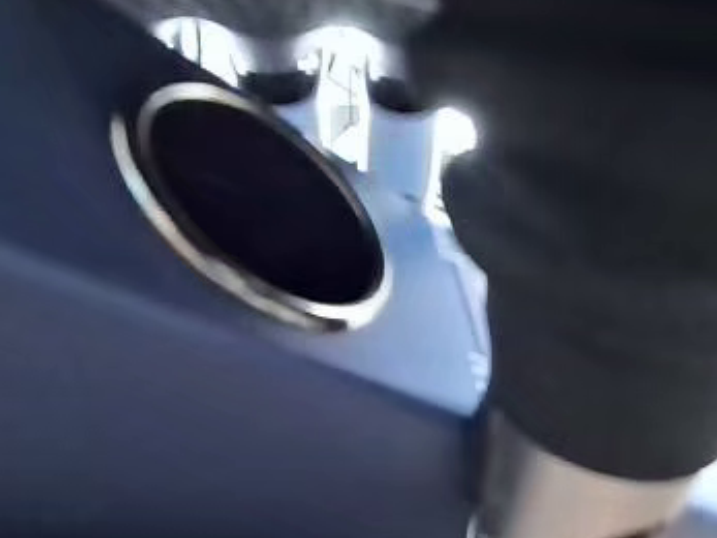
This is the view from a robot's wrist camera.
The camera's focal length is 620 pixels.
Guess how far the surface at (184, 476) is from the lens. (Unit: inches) Roughly 2.3in.
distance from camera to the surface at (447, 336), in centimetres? 7.2cm, roughly.
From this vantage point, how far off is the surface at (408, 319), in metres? About 0.070m.
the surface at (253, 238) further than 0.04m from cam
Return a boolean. True
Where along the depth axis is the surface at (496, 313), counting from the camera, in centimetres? Looks like 5.2cm.
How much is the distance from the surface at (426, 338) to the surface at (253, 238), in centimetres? It's about 2.4cm.
